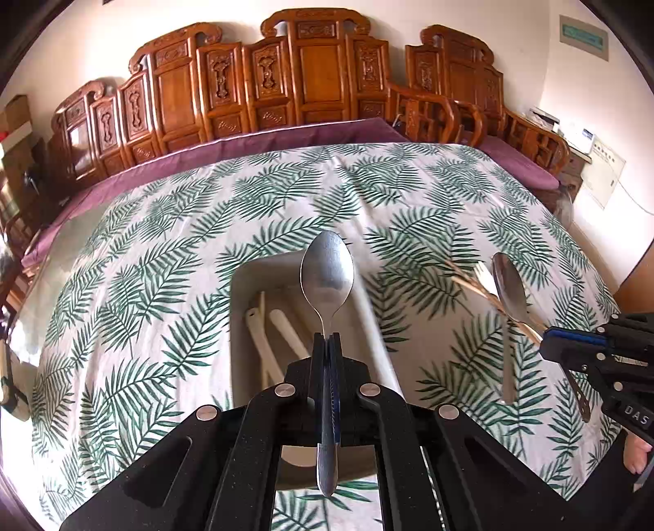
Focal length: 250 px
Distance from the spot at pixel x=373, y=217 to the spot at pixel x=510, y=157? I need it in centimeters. 104.5
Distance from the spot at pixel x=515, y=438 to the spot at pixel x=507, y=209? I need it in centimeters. 42.6
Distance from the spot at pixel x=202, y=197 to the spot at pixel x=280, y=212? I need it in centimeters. 18.3
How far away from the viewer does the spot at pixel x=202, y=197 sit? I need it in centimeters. 42.9
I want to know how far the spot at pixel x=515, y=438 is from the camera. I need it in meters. 0.162
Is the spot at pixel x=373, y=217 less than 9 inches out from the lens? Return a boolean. false
